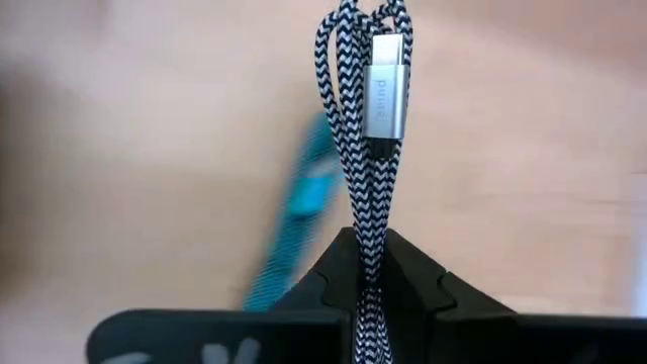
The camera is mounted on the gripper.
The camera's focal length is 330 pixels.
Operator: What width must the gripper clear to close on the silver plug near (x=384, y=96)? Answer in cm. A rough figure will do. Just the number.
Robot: 1
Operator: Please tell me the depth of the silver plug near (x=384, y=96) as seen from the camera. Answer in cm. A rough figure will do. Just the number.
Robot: 8
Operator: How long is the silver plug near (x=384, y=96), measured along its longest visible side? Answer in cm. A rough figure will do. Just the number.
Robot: 3
